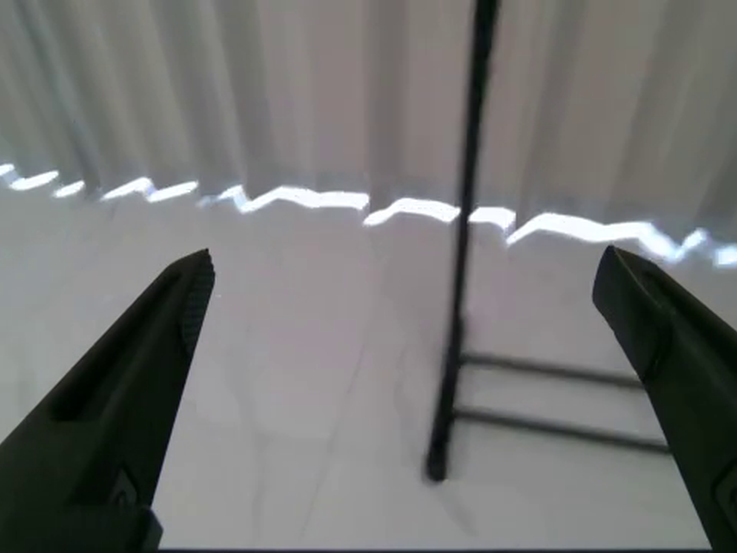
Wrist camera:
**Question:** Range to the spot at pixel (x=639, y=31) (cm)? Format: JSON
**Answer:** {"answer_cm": 112.0}

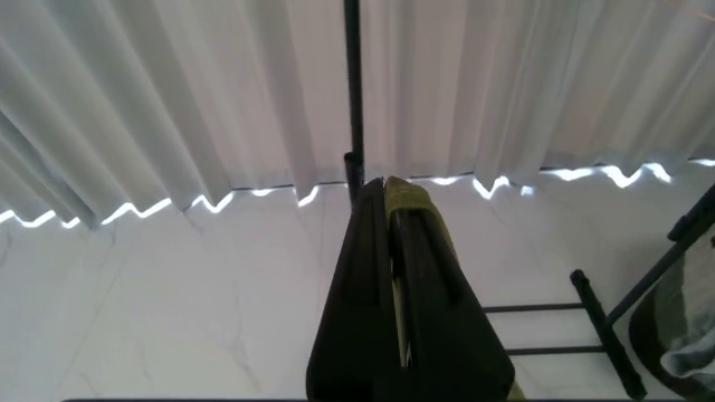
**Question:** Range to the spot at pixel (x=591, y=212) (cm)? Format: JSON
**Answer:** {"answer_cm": 145.5}

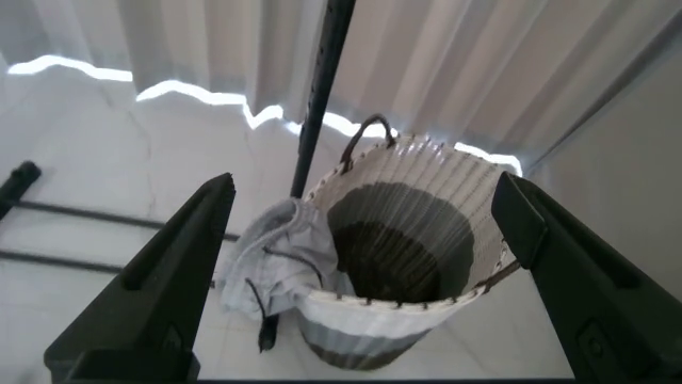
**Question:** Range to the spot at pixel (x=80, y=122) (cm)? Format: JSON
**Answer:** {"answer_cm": 109.3}

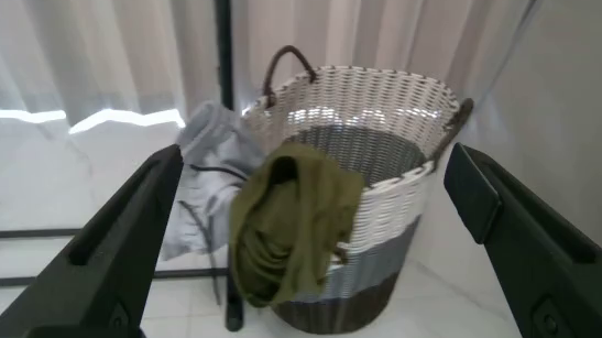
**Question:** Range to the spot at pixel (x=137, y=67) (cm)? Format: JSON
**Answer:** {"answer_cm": 123.2}

